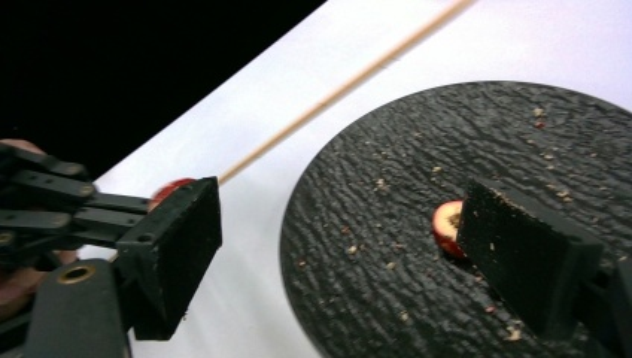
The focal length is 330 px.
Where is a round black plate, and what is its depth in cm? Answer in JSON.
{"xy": [389, 300], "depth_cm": 16.9}
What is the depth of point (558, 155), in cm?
17.9
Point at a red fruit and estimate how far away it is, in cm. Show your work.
Pixel: (446, 218)
Edge pixels: (446, 204), (449, 254)
Span in the image = √((449 - 446)² + (254 - 204)²) = 50 px
Actual span ≈ 2.6 cm
Depth = focal length · actual span / span in the image = 330 · 2.6 / 50 = 17.2 cm
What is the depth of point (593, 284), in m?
0.062
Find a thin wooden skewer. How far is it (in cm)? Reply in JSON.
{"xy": [374, 66], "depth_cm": 34.9}
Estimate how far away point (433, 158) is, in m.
0.218
